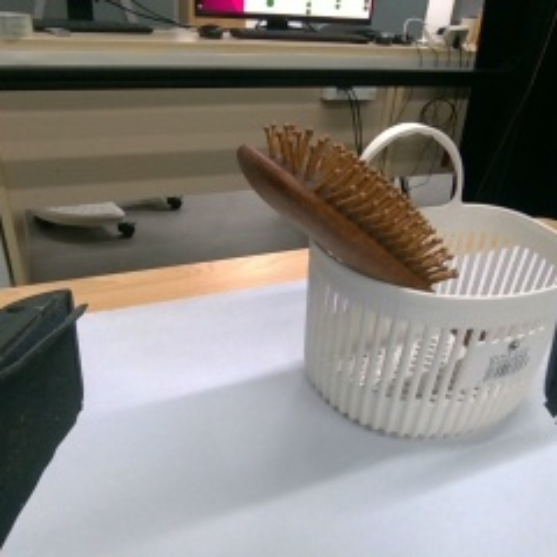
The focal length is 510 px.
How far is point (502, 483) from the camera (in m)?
0.265
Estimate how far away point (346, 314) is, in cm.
26.7
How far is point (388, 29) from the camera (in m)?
1.861
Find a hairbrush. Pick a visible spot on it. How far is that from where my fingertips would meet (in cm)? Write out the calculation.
Where the fingertips would meet: pixel (301, 311), depth ≈ 11.4 cm
Hairbrush: pixel (316, 184), depth ≈ 21.8 cm
Forward = object depth - fingertip depth = 21.8 - 11.4 = 10.4 cm
Right of the fingertips ≈ 1.5 cm
Down from the fingertips ≈ -4.8 cm
Distance = sqrt(forward^2 + right^2 + down^2) = sqrt(10.4^2 + 1.5^2 + (-4.8)^2) = 11.6 cm
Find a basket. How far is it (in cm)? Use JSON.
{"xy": [423, 358], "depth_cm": 25.8}
